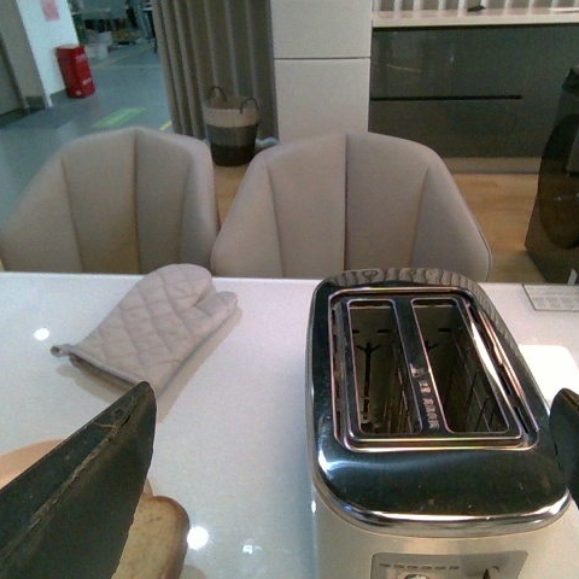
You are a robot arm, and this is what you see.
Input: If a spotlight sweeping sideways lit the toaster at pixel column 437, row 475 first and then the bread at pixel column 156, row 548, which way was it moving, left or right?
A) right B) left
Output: B
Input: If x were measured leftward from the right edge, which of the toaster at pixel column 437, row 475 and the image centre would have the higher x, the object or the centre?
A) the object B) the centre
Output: B
